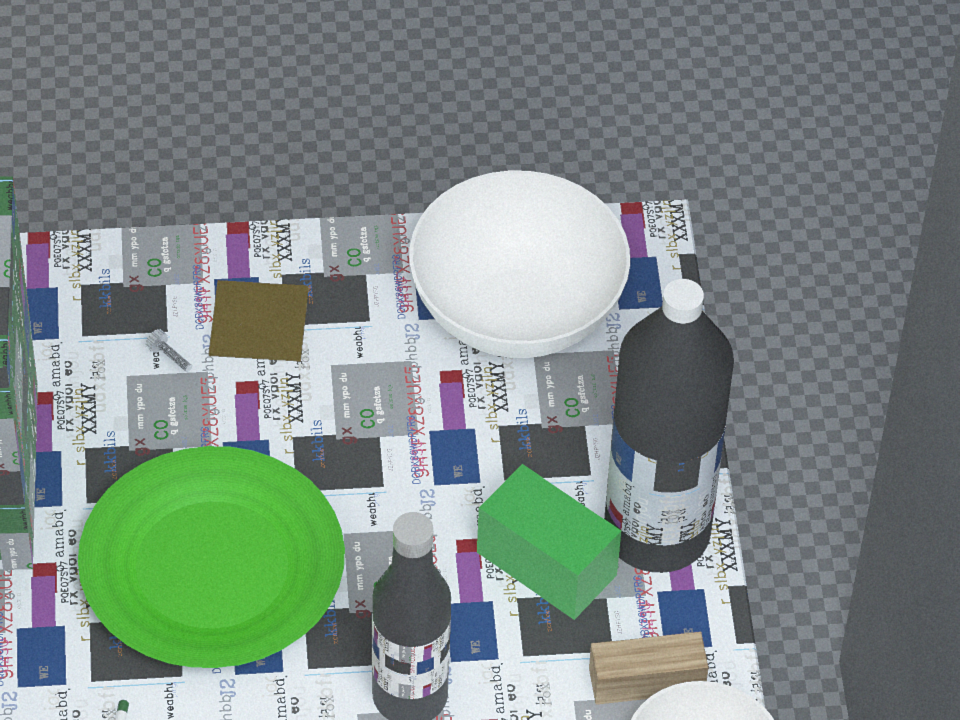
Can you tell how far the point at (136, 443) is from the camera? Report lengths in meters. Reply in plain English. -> 3.07 m, roughly.
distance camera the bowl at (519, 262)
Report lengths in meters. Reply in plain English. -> It's about 3.19 m away.
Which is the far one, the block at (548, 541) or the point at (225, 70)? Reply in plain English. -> The point at (225, 70) is deeper.
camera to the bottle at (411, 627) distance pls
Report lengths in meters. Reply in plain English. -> Around 2.81 m.
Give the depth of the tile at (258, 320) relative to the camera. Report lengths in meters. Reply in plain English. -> Estimated at 3.15 m.
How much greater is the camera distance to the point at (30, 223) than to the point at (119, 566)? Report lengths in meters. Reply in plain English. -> Something like 1.24 m.
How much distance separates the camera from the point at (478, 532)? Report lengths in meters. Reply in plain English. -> It's 2.99 m away.
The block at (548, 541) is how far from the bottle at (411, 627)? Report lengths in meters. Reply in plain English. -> I'd say 0.19 m.
